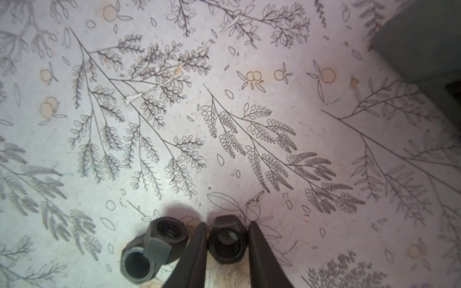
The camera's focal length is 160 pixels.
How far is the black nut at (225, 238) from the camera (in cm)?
8.6
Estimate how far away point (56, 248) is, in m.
0.105
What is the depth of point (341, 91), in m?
0.093
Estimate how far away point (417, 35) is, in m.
0.069
